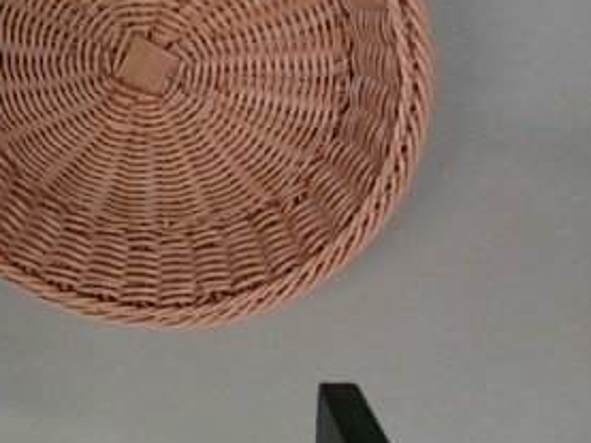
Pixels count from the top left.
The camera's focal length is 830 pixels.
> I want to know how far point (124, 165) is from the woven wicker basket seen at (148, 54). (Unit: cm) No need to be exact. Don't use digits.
seven centimetres
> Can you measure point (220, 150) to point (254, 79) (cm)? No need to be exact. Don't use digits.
five centimetres
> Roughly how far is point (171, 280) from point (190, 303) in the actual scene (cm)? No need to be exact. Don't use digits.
two centimetres
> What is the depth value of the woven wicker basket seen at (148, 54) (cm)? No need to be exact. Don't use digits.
forty-four centimetres
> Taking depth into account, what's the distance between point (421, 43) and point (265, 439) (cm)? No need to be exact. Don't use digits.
thirty-two centimetres
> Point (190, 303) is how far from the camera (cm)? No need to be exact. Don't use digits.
forty-eight centimetres
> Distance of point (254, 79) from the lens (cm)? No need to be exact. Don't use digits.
forty-four centimetres
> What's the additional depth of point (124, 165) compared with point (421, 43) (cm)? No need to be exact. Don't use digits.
eight centimetres
